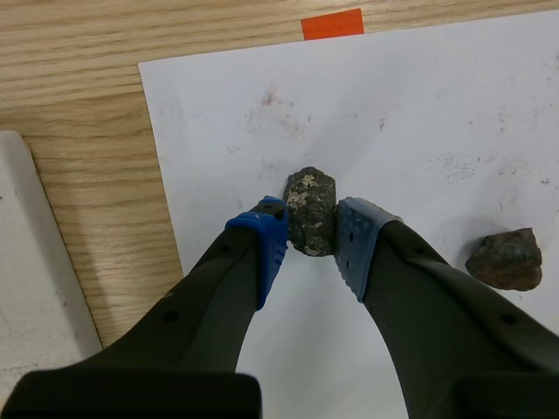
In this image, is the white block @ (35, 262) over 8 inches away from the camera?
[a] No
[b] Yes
a
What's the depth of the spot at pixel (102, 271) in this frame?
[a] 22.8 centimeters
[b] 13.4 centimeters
b
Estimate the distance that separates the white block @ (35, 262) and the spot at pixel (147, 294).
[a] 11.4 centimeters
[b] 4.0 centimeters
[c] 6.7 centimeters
b
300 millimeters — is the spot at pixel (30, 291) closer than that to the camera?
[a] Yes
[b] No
a
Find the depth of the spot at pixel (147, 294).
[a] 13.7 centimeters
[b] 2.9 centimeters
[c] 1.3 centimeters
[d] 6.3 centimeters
a
